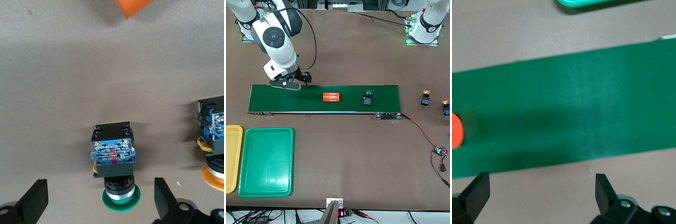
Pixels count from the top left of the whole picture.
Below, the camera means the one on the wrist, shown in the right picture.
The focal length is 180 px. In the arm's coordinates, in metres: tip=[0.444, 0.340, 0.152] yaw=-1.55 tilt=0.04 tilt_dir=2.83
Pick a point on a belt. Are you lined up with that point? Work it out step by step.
Belt: pixel (593, 117)
Going straight down, the gripper lands at: (548, 146)
Gap right in the picture: about 0.061 m
Gap up in the picture: about 0.040 m
Picture right, in the arm's axes = (cos(yaw), sin(yaw)) = (cos(-1.55), sin(-1.55)) = (0.021, -1.000)
Picture up, in the arm's axes = (-sin(yaw), cos(yaw)) = (1.000, 0.021)
Move = gap right * picture right + gap up * picture up = 0.061 * (0.021, -1.000) + 0.040 * (1.000, 0.021) = (0.041, -0.060) m
New position = tip + move = (0.444, 0.340) + (0.041, -0.060) = (0.485, 0.280) m
Distance to move = sqrt(0.041^2 + (-0.060)^2) = 0.073 m
Lined up (within 0.02 m)? 0.073 >= 0.02, so no
